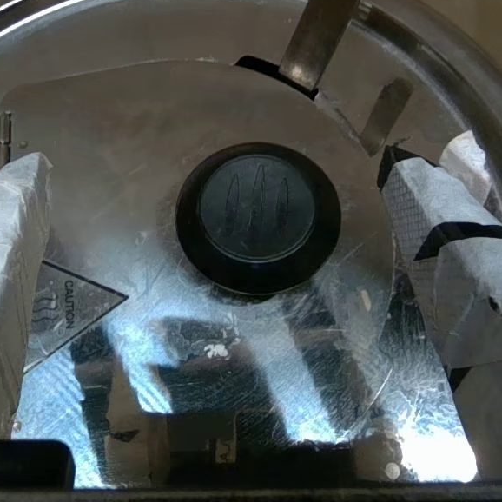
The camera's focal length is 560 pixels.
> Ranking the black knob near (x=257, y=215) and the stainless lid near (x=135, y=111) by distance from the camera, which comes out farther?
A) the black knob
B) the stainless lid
B)
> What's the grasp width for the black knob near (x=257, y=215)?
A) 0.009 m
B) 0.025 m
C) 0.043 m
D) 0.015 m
C)
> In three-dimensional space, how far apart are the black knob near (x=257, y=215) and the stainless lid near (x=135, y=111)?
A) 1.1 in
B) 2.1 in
B)
